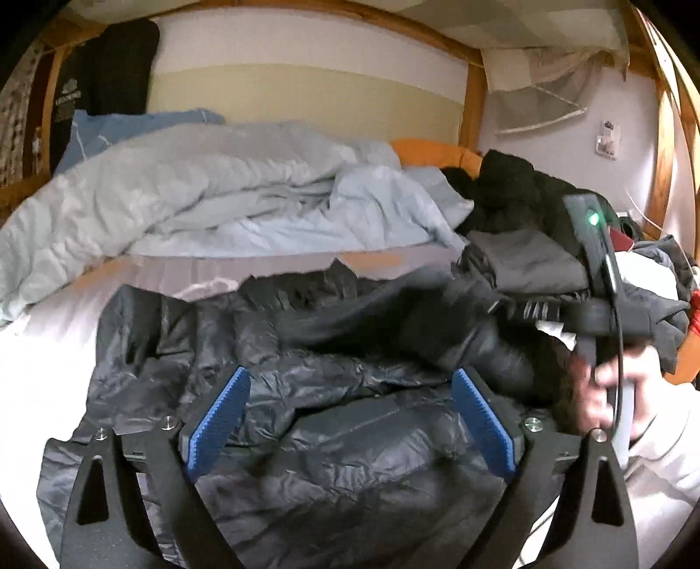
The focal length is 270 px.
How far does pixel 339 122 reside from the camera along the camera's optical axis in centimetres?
94.7

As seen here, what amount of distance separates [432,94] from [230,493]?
1466 mm

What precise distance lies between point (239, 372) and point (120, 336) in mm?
169

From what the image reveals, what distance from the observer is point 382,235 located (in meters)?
0.615

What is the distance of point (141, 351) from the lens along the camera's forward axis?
0.181 metres

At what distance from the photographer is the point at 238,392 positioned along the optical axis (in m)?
0.101

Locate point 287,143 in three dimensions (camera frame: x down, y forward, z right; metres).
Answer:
(-0.453, 0.718, -0.185)

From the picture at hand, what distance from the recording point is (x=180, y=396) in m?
0.165

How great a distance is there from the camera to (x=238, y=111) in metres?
0.787

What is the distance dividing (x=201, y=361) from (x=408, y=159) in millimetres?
1007

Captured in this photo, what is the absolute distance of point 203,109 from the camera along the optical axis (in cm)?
68.4

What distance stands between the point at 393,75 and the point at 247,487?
135.4 cm

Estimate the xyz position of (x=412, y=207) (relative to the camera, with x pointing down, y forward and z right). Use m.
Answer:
(-0.220, 0.662, 0.167)

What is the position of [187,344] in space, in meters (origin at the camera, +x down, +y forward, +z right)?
(0.051, 0.226, -0.156)

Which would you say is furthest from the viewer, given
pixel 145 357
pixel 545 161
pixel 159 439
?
pixel 545 161

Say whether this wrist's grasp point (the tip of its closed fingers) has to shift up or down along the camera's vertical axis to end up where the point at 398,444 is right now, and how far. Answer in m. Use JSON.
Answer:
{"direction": "down", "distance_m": 0.059}

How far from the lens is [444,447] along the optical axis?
145 millimetres

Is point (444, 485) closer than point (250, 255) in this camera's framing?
Yes

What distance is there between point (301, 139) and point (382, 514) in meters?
0.881

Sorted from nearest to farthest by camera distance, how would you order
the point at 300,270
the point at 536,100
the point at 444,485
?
the point at 444,485, the point at 300,270, the point at 536,100

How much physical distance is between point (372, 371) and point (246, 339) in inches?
5.12

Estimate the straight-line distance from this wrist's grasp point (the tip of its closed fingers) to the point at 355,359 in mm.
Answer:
103

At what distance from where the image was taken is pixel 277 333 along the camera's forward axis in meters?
0.273

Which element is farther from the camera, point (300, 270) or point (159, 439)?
point (300, 270)

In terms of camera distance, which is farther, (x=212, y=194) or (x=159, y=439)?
(x=212, y=194)

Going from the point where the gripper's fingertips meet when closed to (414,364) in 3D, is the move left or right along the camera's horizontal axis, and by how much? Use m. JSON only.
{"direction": "right", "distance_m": 0.057}

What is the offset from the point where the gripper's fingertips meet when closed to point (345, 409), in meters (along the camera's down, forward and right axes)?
(0.048, 0.048, -0.002)
